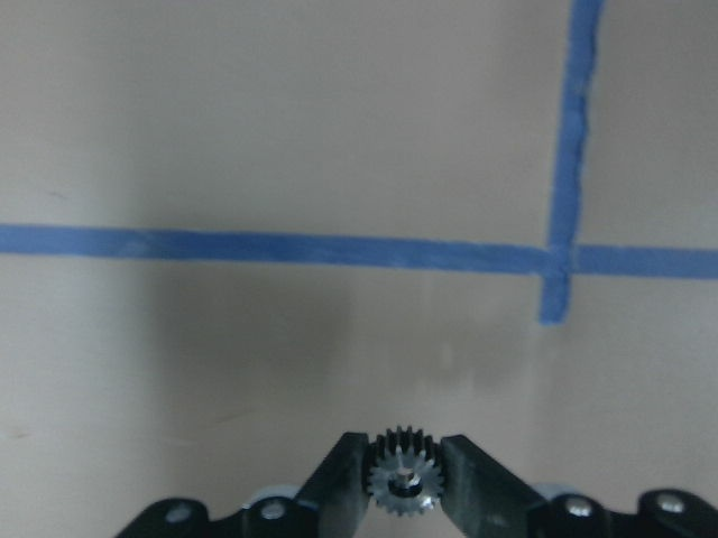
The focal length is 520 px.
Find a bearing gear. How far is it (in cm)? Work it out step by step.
Location: (405, 479)
Opposite edges: (369, 471), (440, 471)
Size in the image = 440 − 369 = 71 px
True size ≈ 1.9 cm
Distance = focal length × true size ÷ size in the image = 520 × 1.9 ÷ 71 = 13.9 cm
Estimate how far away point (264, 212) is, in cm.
16.9
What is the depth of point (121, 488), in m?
0.196
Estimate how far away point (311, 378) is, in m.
0.183
